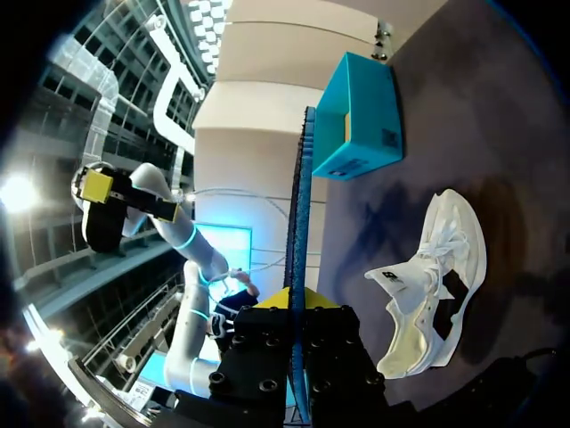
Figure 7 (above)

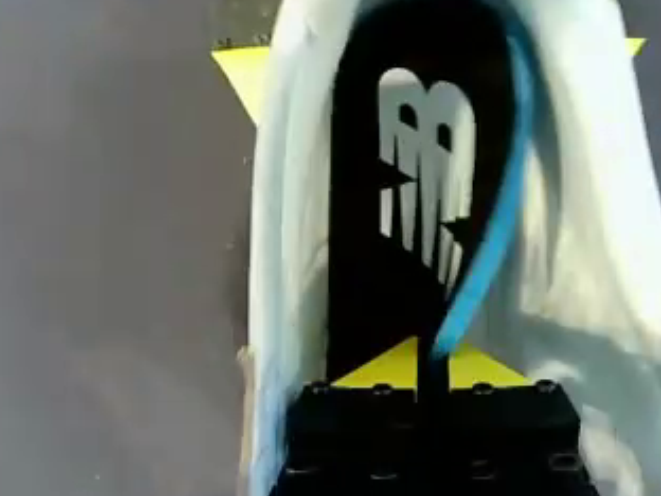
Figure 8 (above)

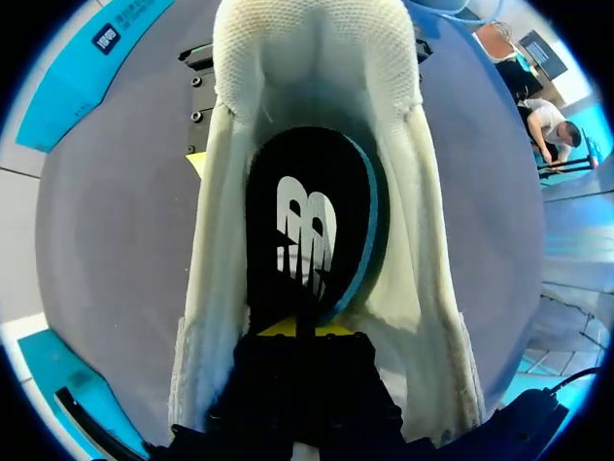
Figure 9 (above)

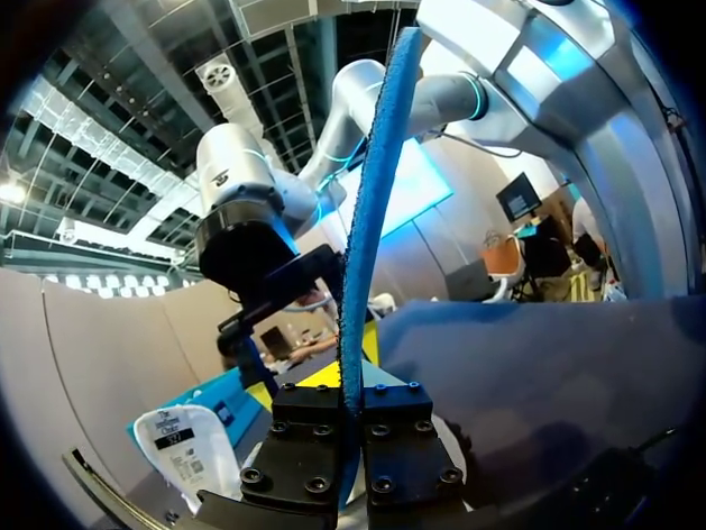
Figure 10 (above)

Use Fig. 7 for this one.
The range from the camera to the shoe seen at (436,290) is 0.16 meters.
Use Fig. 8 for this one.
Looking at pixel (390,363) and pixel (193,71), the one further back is pixel (193,71).
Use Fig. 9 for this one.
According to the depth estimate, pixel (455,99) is 0.14 meters from the camera.
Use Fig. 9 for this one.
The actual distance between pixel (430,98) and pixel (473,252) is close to 0.15 meters.
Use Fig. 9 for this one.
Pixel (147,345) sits 0.13 meters from the camera.
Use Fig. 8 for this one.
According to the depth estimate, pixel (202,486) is 0.19 meters from the camera.
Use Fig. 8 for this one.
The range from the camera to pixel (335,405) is 0.09 meters.
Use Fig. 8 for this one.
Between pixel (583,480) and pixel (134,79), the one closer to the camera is pixel (583,480).
